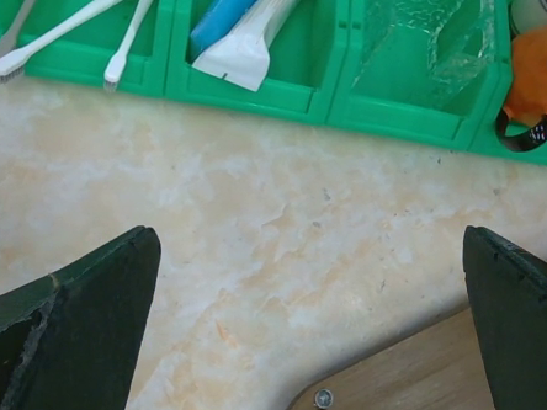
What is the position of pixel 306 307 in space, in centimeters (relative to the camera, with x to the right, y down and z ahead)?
(2.4, 7.4, 39.1)

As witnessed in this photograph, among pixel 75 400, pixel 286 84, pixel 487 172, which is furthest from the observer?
pixel 487 172

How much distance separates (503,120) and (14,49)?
34.9 cm

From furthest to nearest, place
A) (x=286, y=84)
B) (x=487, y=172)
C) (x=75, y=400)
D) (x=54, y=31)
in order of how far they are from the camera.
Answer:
(x=487, y=172) → (x=286, y=84) → (x=54, y=31) → (x=75, y=400)

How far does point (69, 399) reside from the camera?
0.100 meters

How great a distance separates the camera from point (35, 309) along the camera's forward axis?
9.1cm

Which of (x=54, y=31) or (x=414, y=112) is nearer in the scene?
(x=54, y=31)

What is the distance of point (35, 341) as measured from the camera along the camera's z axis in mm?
87

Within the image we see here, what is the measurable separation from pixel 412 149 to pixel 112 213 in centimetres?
24.5

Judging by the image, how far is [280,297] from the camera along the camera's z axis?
0.389m

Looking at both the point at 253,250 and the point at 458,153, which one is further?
the point at 458,153

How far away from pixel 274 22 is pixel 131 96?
12.4cm

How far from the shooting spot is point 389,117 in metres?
0.407

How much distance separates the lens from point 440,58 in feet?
1.452

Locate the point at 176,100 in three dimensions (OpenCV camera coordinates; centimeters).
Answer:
(-7.5, -8.2, 41.7)

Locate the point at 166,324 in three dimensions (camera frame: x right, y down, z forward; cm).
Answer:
(-7.1, 8.0, 37.0)

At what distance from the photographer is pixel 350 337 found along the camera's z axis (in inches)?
15.39

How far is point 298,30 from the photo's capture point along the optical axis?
45.3cm

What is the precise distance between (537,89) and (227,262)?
25.5 cm

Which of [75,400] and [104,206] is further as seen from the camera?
[104,206]

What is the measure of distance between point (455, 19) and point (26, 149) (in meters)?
0.356

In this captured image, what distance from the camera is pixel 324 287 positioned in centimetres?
39.8

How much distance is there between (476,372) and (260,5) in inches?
12.39
